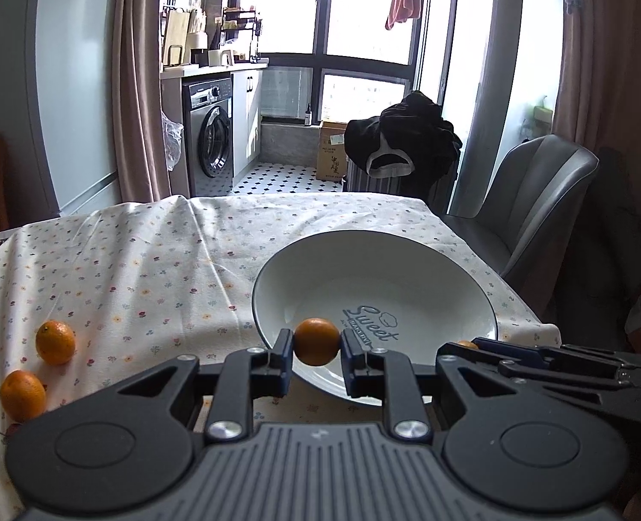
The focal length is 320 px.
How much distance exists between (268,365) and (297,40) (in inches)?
112.76

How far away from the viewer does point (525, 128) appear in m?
1.008

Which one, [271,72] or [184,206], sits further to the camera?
[271,72]

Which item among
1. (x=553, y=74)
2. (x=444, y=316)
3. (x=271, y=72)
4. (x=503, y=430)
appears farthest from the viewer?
(x=271, y=72)

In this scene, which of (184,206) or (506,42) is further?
(506,42)

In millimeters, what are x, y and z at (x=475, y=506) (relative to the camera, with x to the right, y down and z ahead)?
(26, 41, 37)

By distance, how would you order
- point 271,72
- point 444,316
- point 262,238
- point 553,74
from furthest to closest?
1. point 271,72
2. point 553,74
3. point 262,238
4. point 444,316

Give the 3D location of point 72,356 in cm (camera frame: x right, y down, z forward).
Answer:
(-21.6, 8.4, 20.6)

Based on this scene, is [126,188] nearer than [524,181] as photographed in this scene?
No

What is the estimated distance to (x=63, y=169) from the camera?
2.278 feet

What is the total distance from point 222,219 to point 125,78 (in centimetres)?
89.6

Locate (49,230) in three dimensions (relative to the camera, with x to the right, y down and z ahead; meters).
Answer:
(-0.418, -0.047, 0.356)

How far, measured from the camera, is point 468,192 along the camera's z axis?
1.194 meters

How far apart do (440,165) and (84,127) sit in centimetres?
124.2

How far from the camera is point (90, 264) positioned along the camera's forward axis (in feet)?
1.002

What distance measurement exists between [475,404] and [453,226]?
116.9 centimetres

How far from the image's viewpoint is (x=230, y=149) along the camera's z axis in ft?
6.540

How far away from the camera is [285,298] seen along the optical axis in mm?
271

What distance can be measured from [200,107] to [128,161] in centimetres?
64.3

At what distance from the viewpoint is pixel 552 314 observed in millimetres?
1007

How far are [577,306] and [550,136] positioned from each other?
631 millimetres

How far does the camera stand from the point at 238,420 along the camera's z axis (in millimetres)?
62

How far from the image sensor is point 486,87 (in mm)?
959
